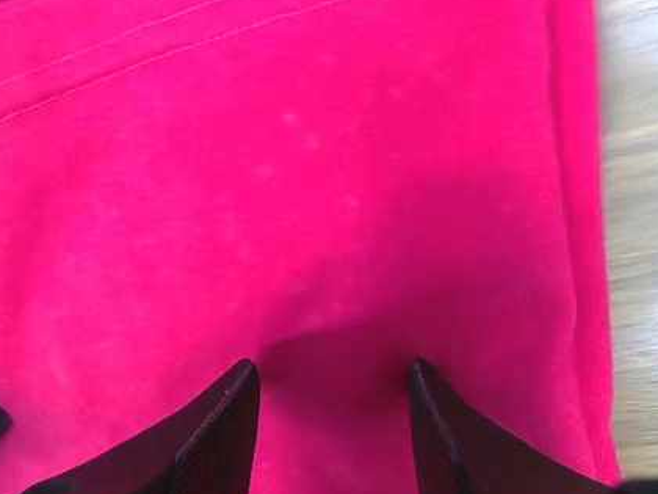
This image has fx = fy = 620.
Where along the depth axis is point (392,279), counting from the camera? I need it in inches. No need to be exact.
5 in
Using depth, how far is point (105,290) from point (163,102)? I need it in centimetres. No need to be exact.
5 cm
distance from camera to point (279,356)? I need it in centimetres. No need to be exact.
15 cm
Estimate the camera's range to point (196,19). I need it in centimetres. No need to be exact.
14 cm
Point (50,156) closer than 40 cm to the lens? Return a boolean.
True
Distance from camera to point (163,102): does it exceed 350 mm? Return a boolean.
False
